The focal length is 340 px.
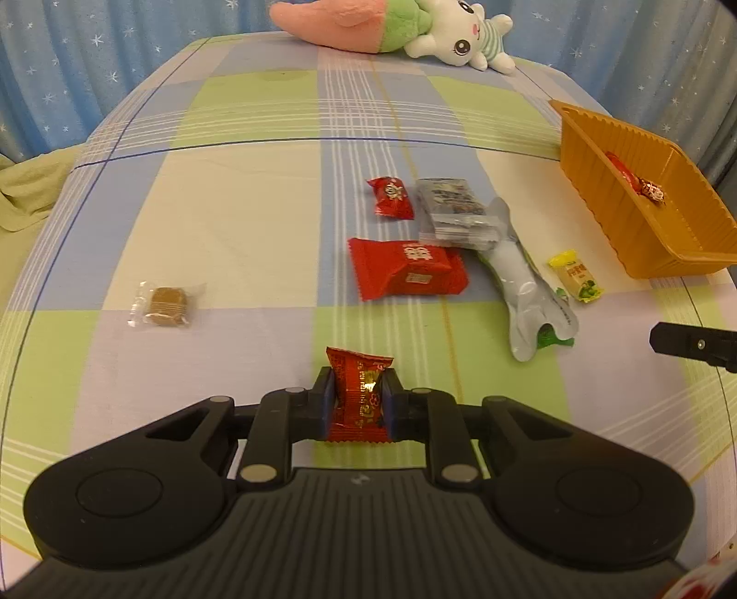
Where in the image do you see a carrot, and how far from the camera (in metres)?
[391,27], 0.370 metres

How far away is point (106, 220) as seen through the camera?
224mm

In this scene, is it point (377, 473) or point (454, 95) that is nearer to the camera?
point (377, 473)

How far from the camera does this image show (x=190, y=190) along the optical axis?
24.6 cm

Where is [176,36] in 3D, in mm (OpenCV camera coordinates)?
(-407, -566, 520)

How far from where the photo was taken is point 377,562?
39 millimetres

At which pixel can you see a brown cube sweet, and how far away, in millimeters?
(163, 301), 180 millimeters

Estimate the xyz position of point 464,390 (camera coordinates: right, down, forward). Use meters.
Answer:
(0.057, 0.054, 0.178)

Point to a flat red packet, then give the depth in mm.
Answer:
(406, 269), 188 mm

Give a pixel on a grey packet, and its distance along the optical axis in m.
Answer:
(453,209), 0.198 m

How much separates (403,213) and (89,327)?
9.21 inches

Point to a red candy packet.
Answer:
(359, 394)

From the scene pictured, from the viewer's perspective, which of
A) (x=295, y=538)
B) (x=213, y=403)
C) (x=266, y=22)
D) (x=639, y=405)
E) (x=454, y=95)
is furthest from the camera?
(x=266, y=22)

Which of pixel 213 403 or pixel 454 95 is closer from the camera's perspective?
pixel 213 403

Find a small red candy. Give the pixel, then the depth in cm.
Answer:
(390, 196), 23.3 cm

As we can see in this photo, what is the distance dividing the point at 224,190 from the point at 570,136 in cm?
32.4

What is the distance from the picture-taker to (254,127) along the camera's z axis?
298mm

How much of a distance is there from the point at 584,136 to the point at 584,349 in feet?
0.628

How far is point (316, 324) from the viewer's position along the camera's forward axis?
0.193m

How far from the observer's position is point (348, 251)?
0.223 m

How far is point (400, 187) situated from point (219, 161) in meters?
0.159

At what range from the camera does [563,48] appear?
54.8 centimetres

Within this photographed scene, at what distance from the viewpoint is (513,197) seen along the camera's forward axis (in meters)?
0.272
